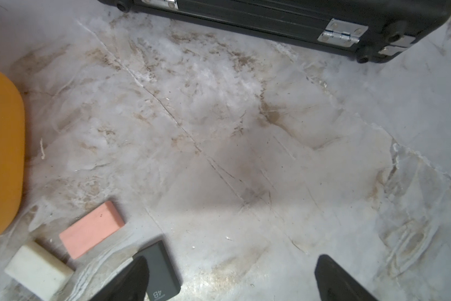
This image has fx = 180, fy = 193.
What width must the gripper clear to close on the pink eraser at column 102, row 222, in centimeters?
2.4 centimeters.
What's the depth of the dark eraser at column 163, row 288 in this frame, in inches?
6.1 inches.
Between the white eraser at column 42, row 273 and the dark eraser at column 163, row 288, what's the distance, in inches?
3.9 inches.
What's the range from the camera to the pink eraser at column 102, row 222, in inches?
6.2 inches.
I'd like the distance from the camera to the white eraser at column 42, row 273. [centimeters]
15.1 centimeters.
